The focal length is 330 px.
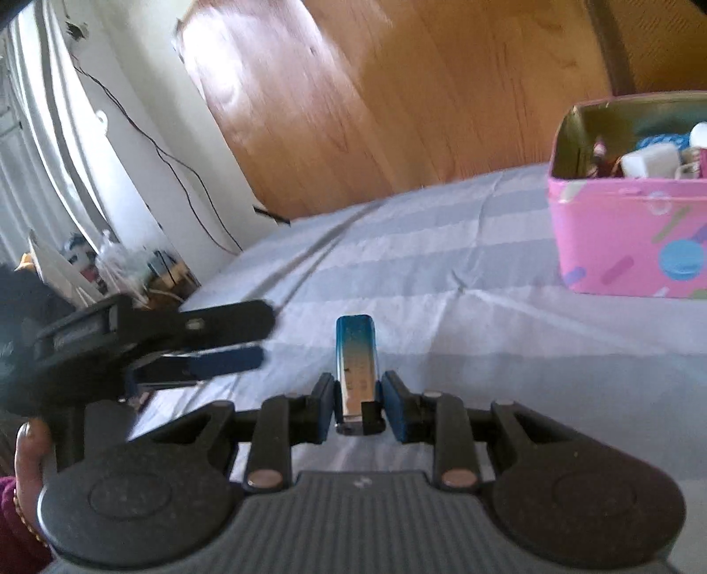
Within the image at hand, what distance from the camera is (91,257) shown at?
105.2 centimetres

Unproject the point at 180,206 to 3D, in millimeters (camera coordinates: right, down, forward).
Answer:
(-464, -260, 726)

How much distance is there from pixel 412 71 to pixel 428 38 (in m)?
0.06

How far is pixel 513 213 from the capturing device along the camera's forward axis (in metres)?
0.28

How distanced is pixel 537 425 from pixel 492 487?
3.1 centimetres

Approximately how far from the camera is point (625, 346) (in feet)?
0.39

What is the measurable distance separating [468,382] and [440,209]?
266 mm

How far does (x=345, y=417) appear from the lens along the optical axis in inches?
4.74

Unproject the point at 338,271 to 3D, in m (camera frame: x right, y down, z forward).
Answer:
(-0.025, -0.039, 0.353)

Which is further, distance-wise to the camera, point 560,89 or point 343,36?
point 343,36

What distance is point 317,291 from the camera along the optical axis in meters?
0.34

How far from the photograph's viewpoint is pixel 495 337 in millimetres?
172

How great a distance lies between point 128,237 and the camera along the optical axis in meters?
0.82

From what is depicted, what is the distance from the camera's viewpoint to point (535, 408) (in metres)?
0.13

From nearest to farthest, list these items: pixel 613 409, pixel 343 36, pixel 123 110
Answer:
pixel 613 409 < pixel 343 36 < pixel 123 110

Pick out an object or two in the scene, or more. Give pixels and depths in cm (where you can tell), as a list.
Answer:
- striped bed sheet (442, 274): 25.1 cm
- pink open tin box (632, 234): 11.8 cm
- wooden floor (376, 97): 41.2 cm
- black cable (176, 160)

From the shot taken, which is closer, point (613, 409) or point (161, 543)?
point (161, 543)

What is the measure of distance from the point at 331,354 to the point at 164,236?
702mm
